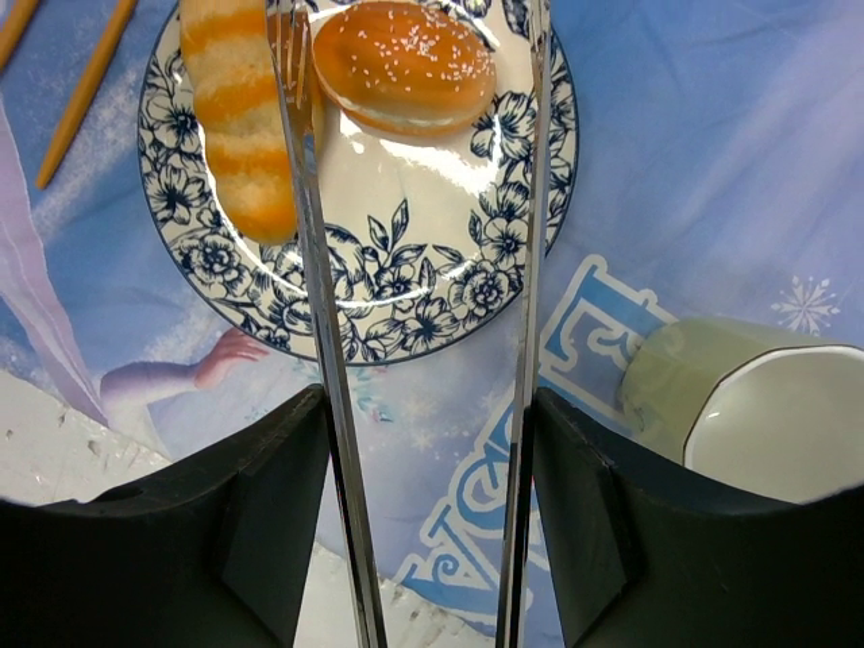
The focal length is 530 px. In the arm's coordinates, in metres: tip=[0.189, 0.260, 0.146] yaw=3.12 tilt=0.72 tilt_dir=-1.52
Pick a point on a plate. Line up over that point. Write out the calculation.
Plate: at (405, 331)
Where the gripper would land: (447, 330)
Error right in the picture ≈ -0.021 m
Error up in the picture ≈ -0.001 m
Picture right, in the arm's axes = (cos(yaw), sin(yaw)) = (cos(3.12), sin(3.12)) = (-1.000, 0.022)
Picture up, in the arm's axes = (-sin(yaw), cos(yaw)) = (-0.022, -1.000)
Move = error right × picture right + error up × picture up = -0.021 × (-1.000, 0.022) + (-0.001) × (-0.022, -1.000) = (0.021, 0.001) m
New position = tip + move = (0.189, 0.260) + (0.021, 0.001) = (0.210, 0.261) m
Distance to move = √(0.021² + 0.001²) = 0.021 m
Lined up already (within 0.02 m)? 0.021 ≥ 0.02, so no
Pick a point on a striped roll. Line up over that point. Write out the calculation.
Striped roll: at (243, 122)
Where the gripper would land: (447, 330)
Error right in the picture ≈ -0.089 m
Error up in the picture ≈ 0.098 m
Picture right, in the arm's axes = (cos(yaw), sin(yaw)) = (cos(3.12), sin(3.12)) = (-1.000, 0.022)
Picture up, in the arm's axes = (-sin(yaw), cos(yaw)) = (-0.022, -1.000)
Move = error right × picture right + error up × picture up = -0.089 × (-1.000, 0.022) + 0.098 × (-0.022, -1.000) = (0.087, -0.100) m
New position = tip + move = (0.189, 0.260) + (0.087, -0.100) = (0.276, 0.160) m
Distance to move = √(0.087² + (-0.100)²) = 0.133 m
Lined up already (within 0.02 m)? 0.133 ≥ 0.02, so no
